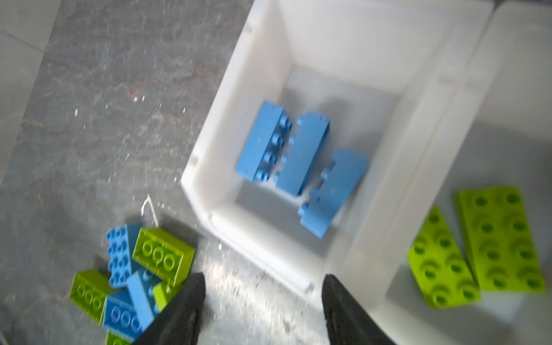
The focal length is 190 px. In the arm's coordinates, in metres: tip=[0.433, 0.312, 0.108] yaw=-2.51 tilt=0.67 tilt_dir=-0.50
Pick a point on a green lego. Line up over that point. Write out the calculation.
Green lego: at (162, 253)
Spot straight below the gripper: (285, 253)
Offset right in the image ≈ -0.138 m
Offset up in the image ≈ -0.016 m
Image right, in the arm's axes = (cos(yaw), sin(yaw)) = (cos(-2.51), sin(-2.51)) = (-0.807, -0.590)
Image up, in the arm's axes = (-sin(yaw), cos(yaw)) = (0.590, -0.807)
Move = offset right × image right + offset up × image up = -0.138 × (-0.807, -0.590) + (-0.016) × (0.590, -0.807) = (0.102, 0.094) m
Target = tip + move = (0.433, 0.312) + (0.102, 0.094) = (0.535, 0.406) m
Distance to move = √(0.102² + 0.094²) = 0.139 m
Already lined up (within 0.02 m)? 0.139 ≥ 0.02, so no
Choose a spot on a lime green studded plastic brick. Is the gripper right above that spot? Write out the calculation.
Lime green studded plastic brick: at (440, 267)
Spot straight below the gripper: (285, 253)
Offset right in the image ≈ 0.104 m
Offset up in the image ≈ -0.007 m
Image right, in the arm's axes = (cos(yaw), sin(yaw)) = (cos(-2.51), sin(-2.51)) = (-0.807, -0.590)
Image up, in the arm's axes = (-sin(yaw), cos(yaw)) = (0.590, -0.807)
Move = offset right × image right + offset up × image up = 0.104 × (-0.807, -0.590) + (-0.007) × (0.590, -0.807) = (-0.088, -0.056) m
Target = tip + move = (0.433, 0.312) + (-0.088, -0.056) = (0.345, 0.256) m
Distance to move = √((-0.088)² + (-0.056)²) = 0.104 m
Lined up (within 0.02 m)? 0.104 ≥ 0.02, so no
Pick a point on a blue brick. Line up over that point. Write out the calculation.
Blue brick: at (265, 143)
Spot straight below the gripper: (285, 253)
Offset right in the image ≈ -0.016 m
Offset up in the image ≈ 0.081 m
Image right, in the arm's axes = (cos(yaw), sin(yaw)) = (cos(-2.51), sin(-2.51)) = (-0.807, -0.590)
Image up, in the arm's axes = (-sin(yaw), cos(yaw)) = (0.590, -0.807)
Move = offset right × image right + offset up × image up = -0.016 × (-0.807, -0.590) + 0.081 × (0.590, -0.807) = (0.061, -0.056) m
Target = tip + move = (0.433, 0.312) + (0.061, -0.056) = (0.494, 0.256) m
Distance to move = √(0.061² + (-0.056)²) = 0.083 m
Already lined up (within 0.02 m)? 0.083 ≥ 0.02, so no
